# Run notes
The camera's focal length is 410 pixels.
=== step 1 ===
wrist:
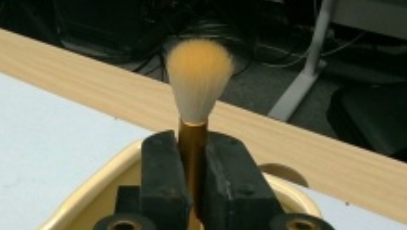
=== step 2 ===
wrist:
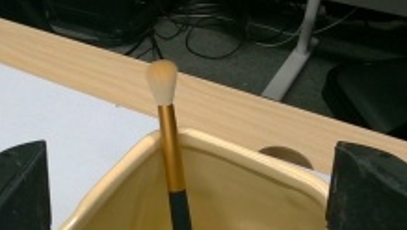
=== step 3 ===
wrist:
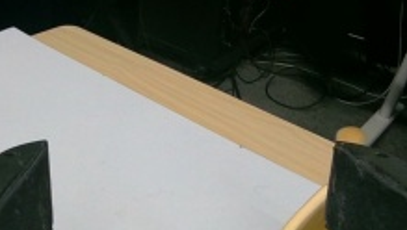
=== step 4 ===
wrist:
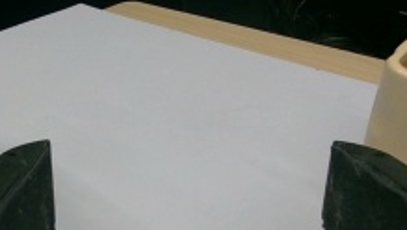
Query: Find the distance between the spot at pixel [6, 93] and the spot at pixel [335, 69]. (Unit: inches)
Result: About 14.0 inches.
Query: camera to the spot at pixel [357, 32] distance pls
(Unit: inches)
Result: About 79.4 inches.
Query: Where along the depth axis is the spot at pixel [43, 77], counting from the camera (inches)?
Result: About 16.9 inches.
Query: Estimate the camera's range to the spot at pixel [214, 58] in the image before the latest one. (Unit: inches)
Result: About 68.3 inches.
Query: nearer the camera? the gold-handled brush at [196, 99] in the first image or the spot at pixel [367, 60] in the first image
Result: The gold-handled brush at [196, 99] in the first image.
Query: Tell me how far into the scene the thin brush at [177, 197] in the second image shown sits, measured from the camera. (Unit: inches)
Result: About 6.1 inches.
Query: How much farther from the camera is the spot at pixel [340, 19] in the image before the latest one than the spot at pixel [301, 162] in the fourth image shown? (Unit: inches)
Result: 62.3 inches.
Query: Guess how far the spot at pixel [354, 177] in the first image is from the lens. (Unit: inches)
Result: About 13.7 inches.
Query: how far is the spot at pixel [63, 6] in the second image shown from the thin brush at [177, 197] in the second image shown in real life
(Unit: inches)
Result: About 63.7 inches.
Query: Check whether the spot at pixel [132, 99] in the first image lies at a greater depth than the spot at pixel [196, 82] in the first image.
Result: Yes.
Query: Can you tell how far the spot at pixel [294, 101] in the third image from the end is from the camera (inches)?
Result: About 57.0 inches.
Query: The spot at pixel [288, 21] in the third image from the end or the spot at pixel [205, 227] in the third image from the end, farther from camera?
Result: The spot at pixel [288, 21] in the third image from the end.
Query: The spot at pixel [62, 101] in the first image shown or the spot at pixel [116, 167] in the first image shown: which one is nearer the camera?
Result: The spot at pixel [116, 167] in the first image shown.
